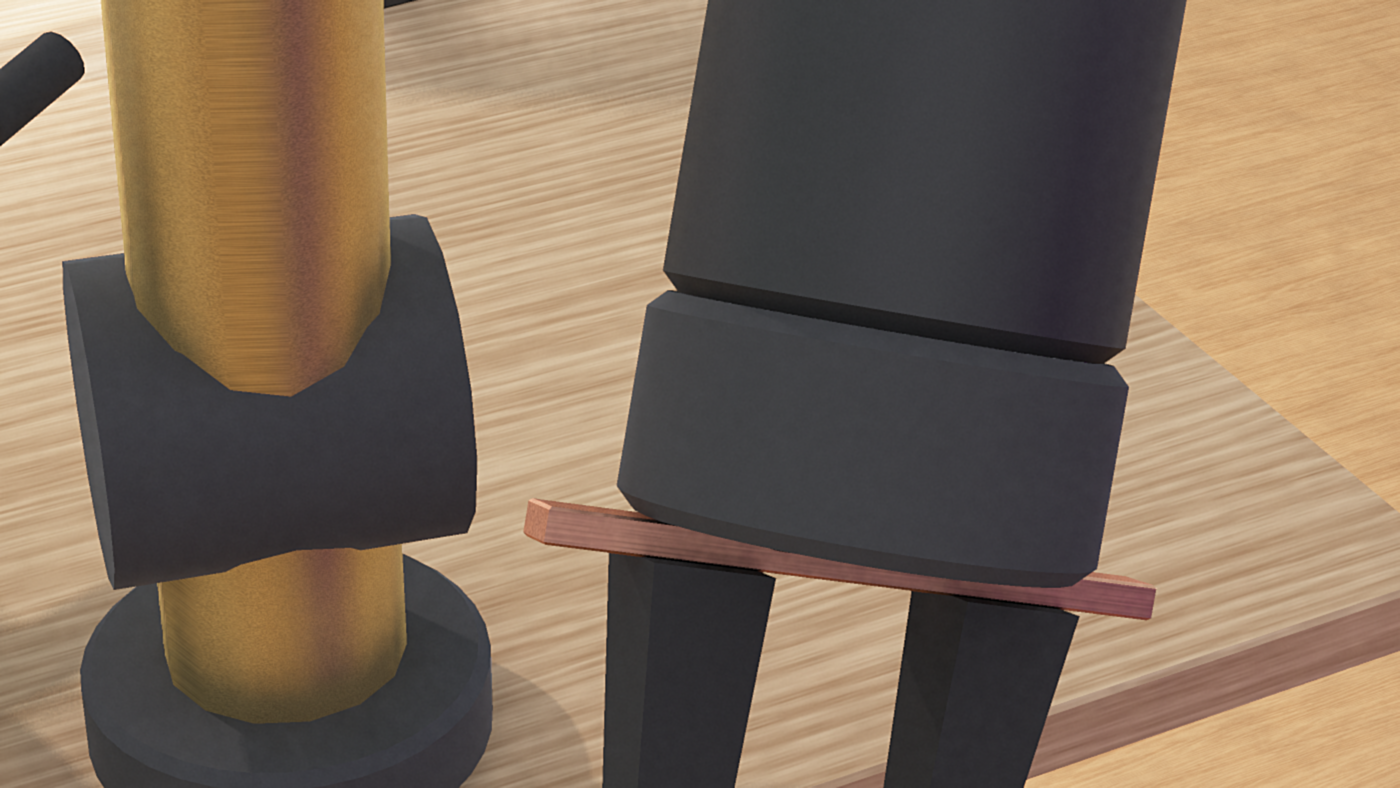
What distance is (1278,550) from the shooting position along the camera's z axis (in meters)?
1.142

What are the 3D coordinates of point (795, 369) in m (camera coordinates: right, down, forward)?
(0.014, -0.004, 0.461)

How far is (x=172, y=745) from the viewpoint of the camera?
98.7 cm

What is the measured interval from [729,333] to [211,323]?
46.6 cm

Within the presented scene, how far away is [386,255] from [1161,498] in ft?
1.194

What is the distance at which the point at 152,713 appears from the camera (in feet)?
3.282

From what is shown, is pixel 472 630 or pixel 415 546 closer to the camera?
pixel 472 630

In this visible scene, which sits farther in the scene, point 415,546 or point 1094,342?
point 415,546

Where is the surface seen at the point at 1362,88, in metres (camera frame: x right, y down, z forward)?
(0.691, -0.319, 3.227)

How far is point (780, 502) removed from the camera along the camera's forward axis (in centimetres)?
46.1

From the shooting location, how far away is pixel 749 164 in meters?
0.469

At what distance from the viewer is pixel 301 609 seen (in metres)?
0.973

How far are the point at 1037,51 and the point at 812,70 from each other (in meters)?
0.034

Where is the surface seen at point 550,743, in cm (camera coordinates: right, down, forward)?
(-5.0, 11.8, 104.5)

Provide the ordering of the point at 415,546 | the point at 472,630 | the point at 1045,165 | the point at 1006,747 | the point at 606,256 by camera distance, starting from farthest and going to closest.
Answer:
the point at 606,256
the point at 415,546
the point at 472,630
the point at 1006,747
the point at 1045,165

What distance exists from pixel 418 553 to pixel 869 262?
692 mm

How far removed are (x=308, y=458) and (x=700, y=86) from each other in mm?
466

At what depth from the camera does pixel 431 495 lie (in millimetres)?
952

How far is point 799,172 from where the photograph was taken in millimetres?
463

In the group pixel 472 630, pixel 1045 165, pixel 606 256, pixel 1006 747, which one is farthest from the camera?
pixel 606 256

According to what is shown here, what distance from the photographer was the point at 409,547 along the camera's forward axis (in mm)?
1137

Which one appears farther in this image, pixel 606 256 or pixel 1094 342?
pixel 606 256

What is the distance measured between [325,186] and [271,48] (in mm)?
53
